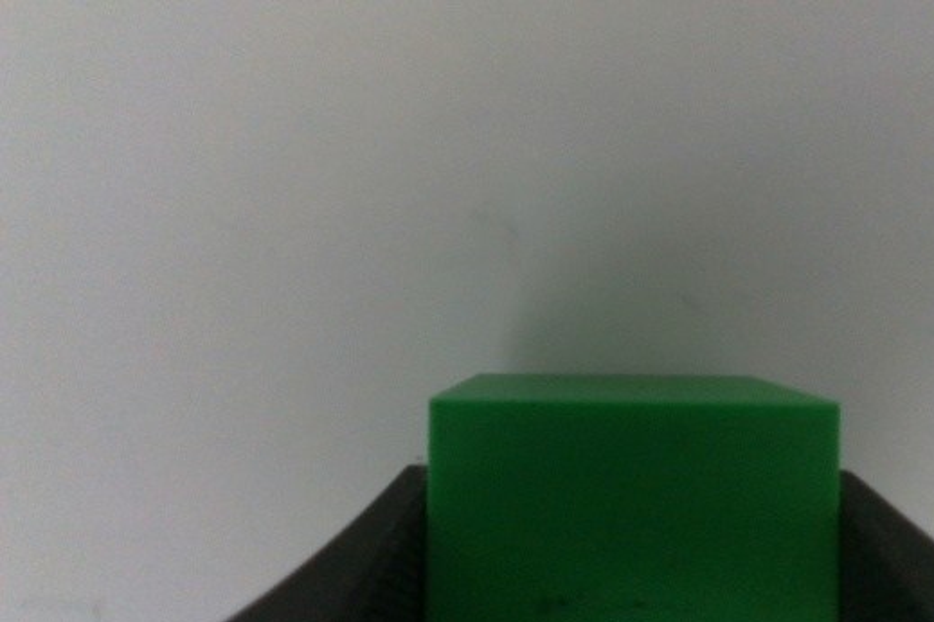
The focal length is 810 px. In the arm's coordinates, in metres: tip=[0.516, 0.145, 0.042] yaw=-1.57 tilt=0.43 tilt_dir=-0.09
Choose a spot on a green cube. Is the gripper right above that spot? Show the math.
Green cube: at (634, 491)
Spot straight below the gripper: (614, 546)
Gap right in the image ≈ 0.000 m
Gap up in the image ≈ 0.011 m
Image right, in the arm's axes = (cos(yaw), sin(yaw)) = (cos(-1.57), sin(-1.57)) = (0.001, -1.000)
Image up, in the arm's axes = (-sin(yaw), cos(yaw)) = (1.000, 0.001)
Move = gap right × image right + gap up × image up = 0.000 × (0.001, -1.000) + 0.011 × (1.000, 0.001) = (0.011, 0.000) m
New position = tip + move = (0.516, 0.145) + (0.011, 0.000) = (0.527, 0.145) m
Length of the move = √(0.011² + 0.000²) = 0.011 m
Lined up (within 0.02 m)? 0.011 < 0.02, so yes
